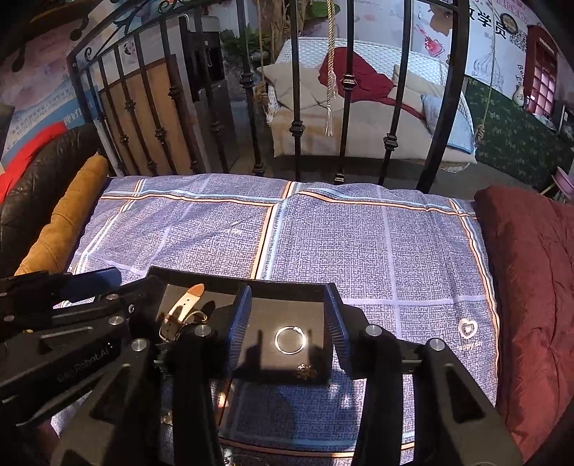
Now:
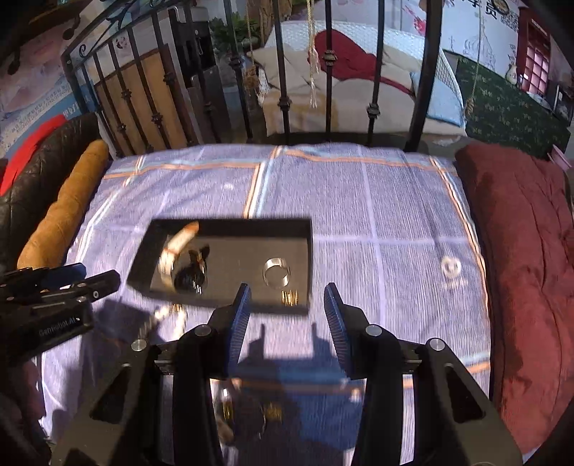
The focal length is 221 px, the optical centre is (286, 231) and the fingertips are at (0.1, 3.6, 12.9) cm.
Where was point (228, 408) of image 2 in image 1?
out of view
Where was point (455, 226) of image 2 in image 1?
[474, 282]
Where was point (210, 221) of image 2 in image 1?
[215, 278]
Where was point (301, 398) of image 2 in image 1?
[311, 461]
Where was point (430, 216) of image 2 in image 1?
[451, 271]
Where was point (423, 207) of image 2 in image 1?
[444, 261]
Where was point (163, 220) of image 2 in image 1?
[163, 269]
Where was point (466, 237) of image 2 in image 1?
[484, 294]
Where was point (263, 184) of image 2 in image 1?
[275, 230]
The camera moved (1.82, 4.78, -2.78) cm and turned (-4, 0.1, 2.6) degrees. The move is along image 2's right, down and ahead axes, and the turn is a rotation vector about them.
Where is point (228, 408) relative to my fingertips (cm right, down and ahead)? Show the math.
Match in image 1: out of view, so can't triangulate
Estimated depth ≈ 14.8 cm
Right of the camera ≈ -5.2 cm
Down from the camera ≈ 16.2 cm
From the fingertips = (right, down, depth) − fingertips = (-5.2, 16.2, 14.8) − (0.1, 3.6, 12.9) = (-5.3, 12.6, 1.9) cm
Between the fingers? no
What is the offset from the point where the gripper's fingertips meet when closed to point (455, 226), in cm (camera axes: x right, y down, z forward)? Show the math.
Match in image 1: (474, 282)
Lens distortion: too large to triangulate
Estimated depth ≈ 23.8 cm
Right of the camera ≈ 23.3 cm
Down from the camera ≈ -0.7 cm
From the fingertips = (right, down, depth) − fingertips = (23.3, -0.7, 23.8) − (0.1, 3.6, 12.9) = (23.2, -4.3, 10.9) cm
Between the fingers? no
